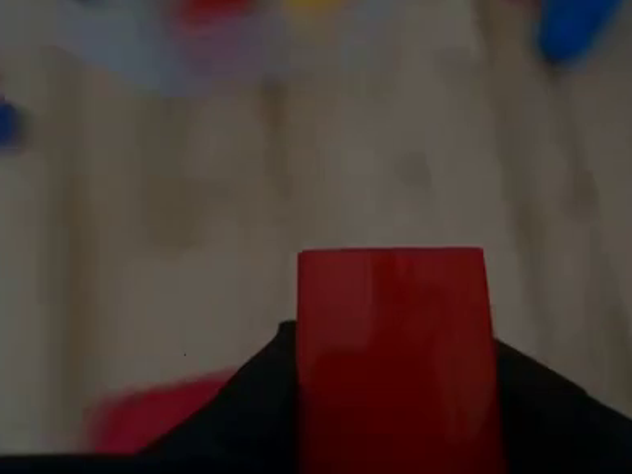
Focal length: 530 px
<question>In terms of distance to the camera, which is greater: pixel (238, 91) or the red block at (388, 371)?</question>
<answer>Pixel (238, 91).</answer>
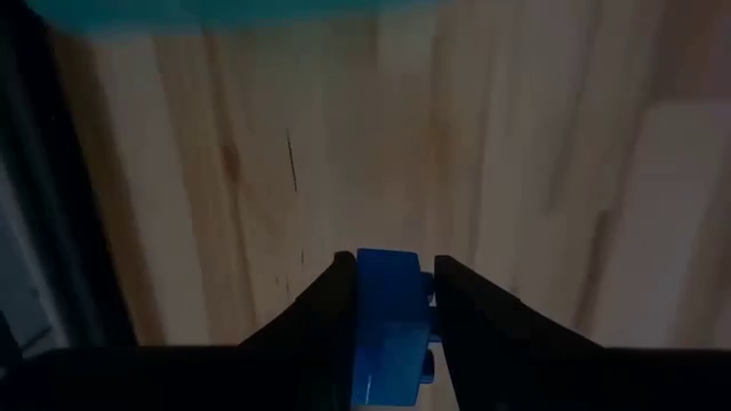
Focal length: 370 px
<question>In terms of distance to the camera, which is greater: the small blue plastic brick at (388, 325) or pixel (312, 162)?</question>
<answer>Pixel (312, 162).</answer>
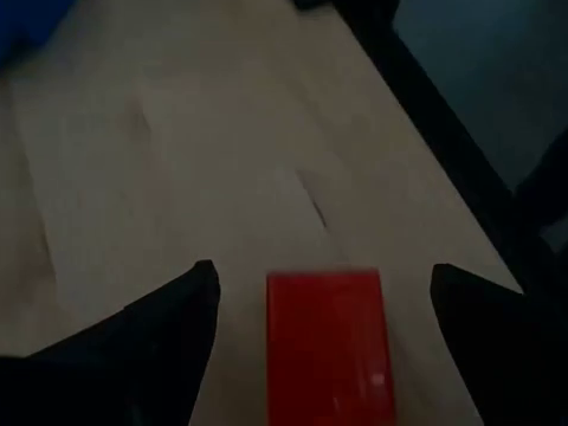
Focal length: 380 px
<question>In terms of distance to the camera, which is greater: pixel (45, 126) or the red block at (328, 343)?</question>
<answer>Pixel (45, 126).</answer>
